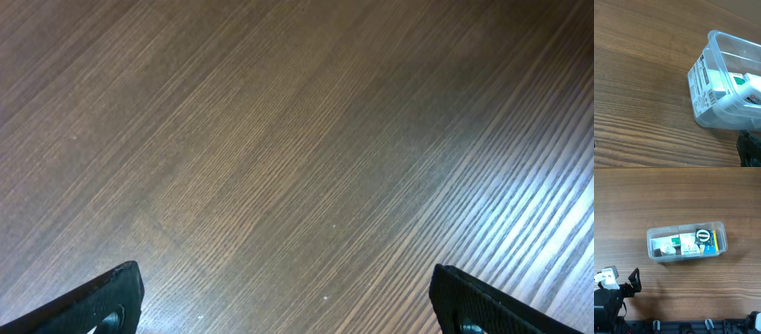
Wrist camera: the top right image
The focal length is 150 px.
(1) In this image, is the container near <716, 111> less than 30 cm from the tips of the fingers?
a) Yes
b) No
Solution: a) Yes
